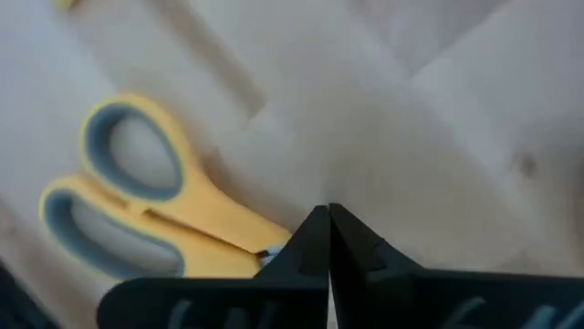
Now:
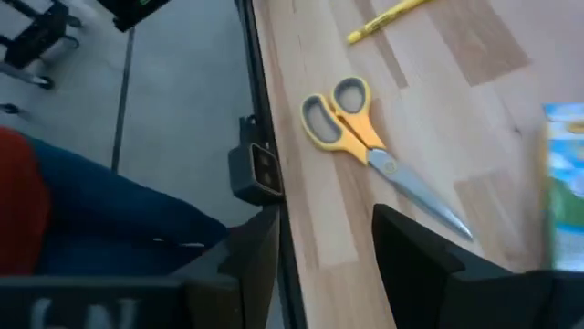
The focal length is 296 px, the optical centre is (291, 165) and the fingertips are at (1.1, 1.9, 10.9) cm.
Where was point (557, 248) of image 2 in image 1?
out of view
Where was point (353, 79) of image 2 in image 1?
[122, 106]
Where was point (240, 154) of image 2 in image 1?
out of view
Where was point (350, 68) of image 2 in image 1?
[104, 77]
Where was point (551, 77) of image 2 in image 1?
out of view
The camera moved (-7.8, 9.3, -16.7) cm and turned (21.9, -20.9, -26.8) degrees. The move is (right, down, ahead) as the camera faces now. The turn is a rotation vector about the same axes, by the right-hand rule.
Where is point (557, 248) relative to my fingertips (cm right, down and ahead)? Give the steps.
In image 1: out of view, so can't triangulate
Depth ≈ 16.8 cm
Right of the camera ≈ 15.3 cm
Down from the camera ≈ 4.7 cm
From the fingertips = (right, down, depth) - fingertips = (15.3, 4.7, 16.8) - (1.1, 1.9, 10.9) = (14.2, 2.8, 5.9) cm
Would the fingertips close on that exact spot? no
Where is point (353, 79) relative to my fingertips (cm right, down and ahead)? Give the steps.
In image 1: (122, 106)
Lens distortion: small
With the camera's turn undone = (122, 106) rotated by (-21.9, 20.9, 26.8) degrees = (259, 181)
Shift in y = 181 - 79 = 102 px
Pixels from centre = 181 - 165 = 16 px
Depth = (focal length * move down - pixels from centre * move ahead) / shift = (296 * 9.3 - 16 * (-16.7)) / 102 = (2752.8 - (-267.2)) / 102 = 3020 / 102 = 29.6 cm
Right of the camera = (x - centre x) * depth / focal length = (353 - 291) * 29.6 / 296 = 6.2 cm
Down from the camera = (y - centre y) * depth / focal length = (79 - 165) * 29.6 / 296 = -8.6 cm
From the fingertips = (right, down, depth) - fingertips = (6.2, -8.6, 29.6) - (1.1, 1.9, 10.9) = (5.1, -10.5, 18.7) cm
Would the fingertips close on that exact spot? no
